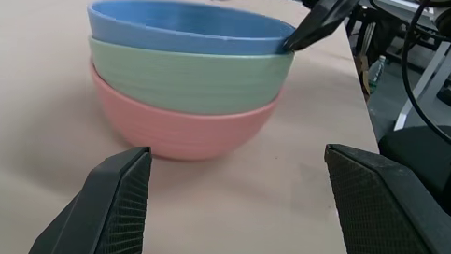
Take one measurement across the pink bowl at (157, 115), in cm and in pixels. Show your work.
Real span ≈ 9.9 cm
Edge pixels: (103, 106), (255, 133)
Span in the image = √((255 - 103)² + (133 - 106)²) = 154 px
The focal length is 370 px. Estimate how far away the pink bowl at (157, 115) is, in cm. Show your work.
Depth = focal length × real span / span in the image = 370 × 9.9 / 154 = 23.8 cm
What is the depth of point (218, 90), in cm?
20.4
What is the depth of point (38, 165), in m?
0.22
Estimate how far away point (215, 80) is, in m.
0.20
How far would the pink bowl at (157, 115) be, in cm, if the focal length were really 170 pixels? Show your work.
Depth = focal length × real span / span in the image = 170 × 9.9 / 154 = 10.9 cm
